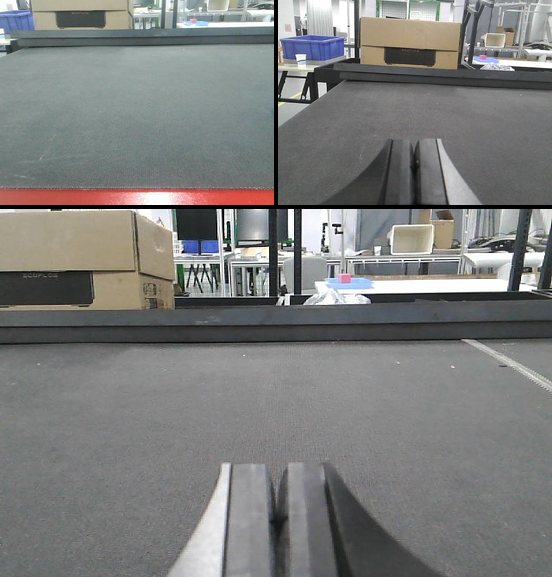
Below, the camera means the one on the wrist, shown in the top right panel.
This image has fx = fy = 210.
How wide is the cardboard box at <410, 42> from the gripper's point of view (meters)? Roughly 0.213 m.
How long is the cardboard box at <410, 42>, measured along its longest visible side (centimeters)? Roughly 44.0 cm.
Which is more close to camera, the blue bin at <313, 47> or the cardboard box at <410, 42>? The cardboard box.
